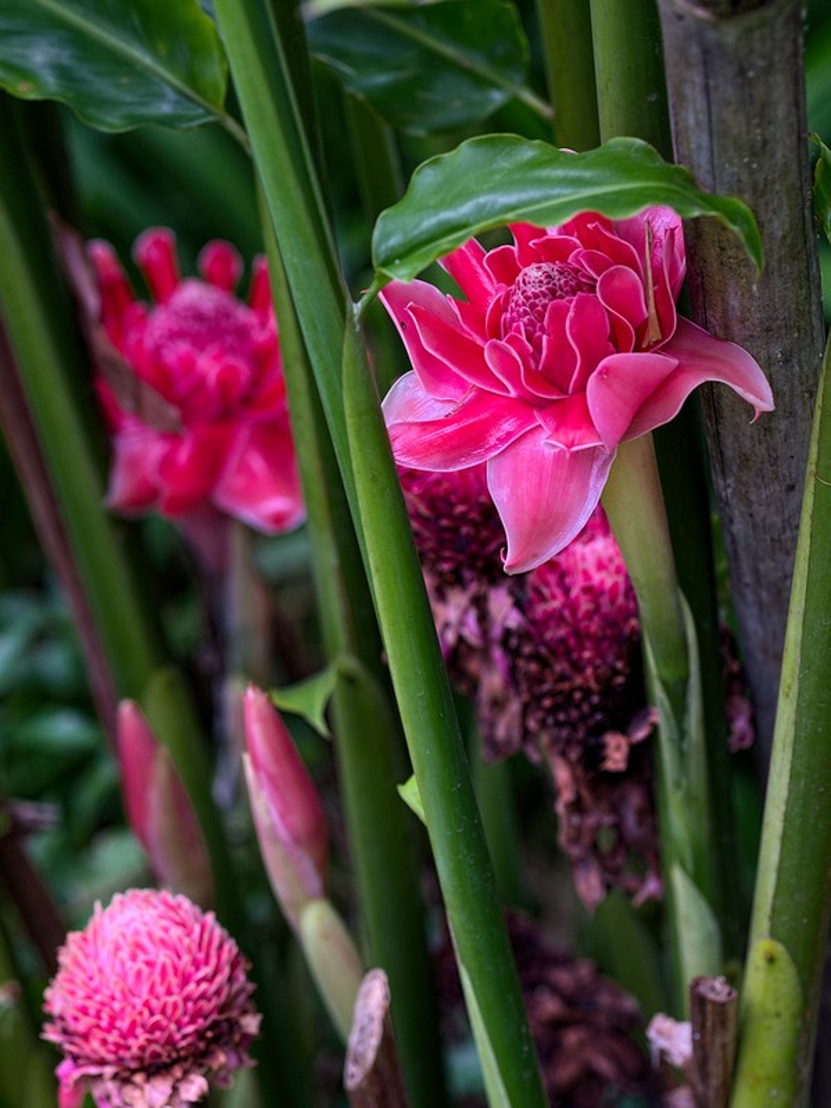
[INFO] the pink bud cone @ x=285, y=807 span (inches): 4.2
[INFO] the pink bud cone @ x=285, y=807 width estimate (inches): 1.1
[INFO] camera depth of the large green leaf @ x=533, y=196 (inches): 25.8
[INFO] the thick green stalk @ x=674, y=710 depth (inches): 30.6
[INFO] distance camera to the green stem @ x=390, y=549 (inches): 27.6
